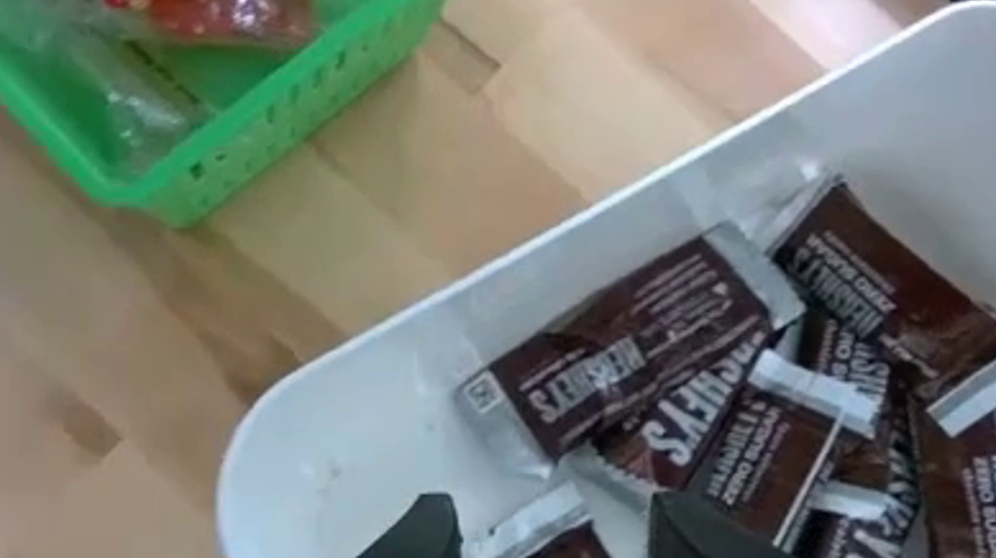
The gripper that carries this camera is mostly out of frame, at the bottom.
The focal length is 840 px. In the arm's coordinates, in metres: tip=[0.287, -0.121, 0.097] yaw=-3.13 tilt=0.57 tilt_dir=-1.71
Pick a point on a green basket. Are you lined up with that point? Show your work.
Green basket: pixel (275, 95)
Going straight down, the gripper lands at: (498, 553)
Error right in the picture ≈ -0.052 m
Error up in the picture ≈ 0.091 m
Picture right, in the arm's axes = (cos(yaw), sin(yaw)) = (cos(-3.13), sin(-3.13)) = (-1.000, -0.012)
Picture up, in the arm's axes = (-sin(yaw), cos(yaw)) = (0.012, -1.000)
Move = error right · picture right + error up · picture up = -0.052 · (-1.000, -0.012) + 0.091 · (0.012, -1.000) = (0.053, -0.090) m
Goal = tip + move = (0.287, -0.121) + (0.053, -0.090) = (0.340, -0.211) m
Distance to move = √(0.053² + (-0.090)²) = 0.104 m
Lined up (within 0.02 m)? 0.104 ≥ 0.02, so no
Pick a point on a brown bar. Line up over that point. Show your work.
Brown bar: pixel (979, 482)
Going straight down, the gripper lands at: (498, 553)
Error right in the picture ≈ 0.122 m
Error up in the picture ≈ 0.018 m
Picture right, in the arm's axes = (cos(yaw), sin(yaw)) = (cos(-3.13), sin(-3.13)) = (-1.000, -0.012)
Picture up, in the arm's axes = (-sin(yaw), cos(yaw)) = (0.012, -1.000)
Move = error right · picture right + error up · picture up = 0.122 · (-1.000, -0.012) + 0.018 · (0.012, -1.000) = (-0.122, -0.019) m
Goal = tip + move = (0.287, -0.121) + (-0.122, -0.019) = (0.165, -0.140) m
Distance to move = √((-0.122)² + (-0.019)²) = 0.123 m
Lined up already (within 0.02 m)? 0.123 ≥ 0.02, so no
